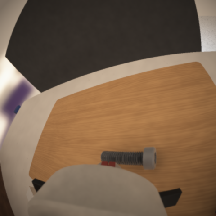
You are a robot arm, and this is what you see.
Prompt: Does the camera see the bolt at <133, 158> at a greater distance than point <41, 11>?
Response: No.

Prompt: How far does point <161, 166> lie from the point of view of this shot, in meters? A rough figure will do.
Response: Somewhere near 0.12 m.

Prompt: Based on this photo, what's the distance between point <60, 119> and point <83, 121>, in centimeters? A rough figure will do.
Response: Looks like 11 cm.

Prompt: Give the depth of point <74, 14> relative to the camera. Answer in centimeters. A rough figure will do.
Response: Close to 39 cm.

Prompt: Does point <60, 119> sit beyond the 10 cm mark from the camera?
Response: Yes.

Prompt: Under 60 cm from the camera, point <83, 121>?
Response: Yes.

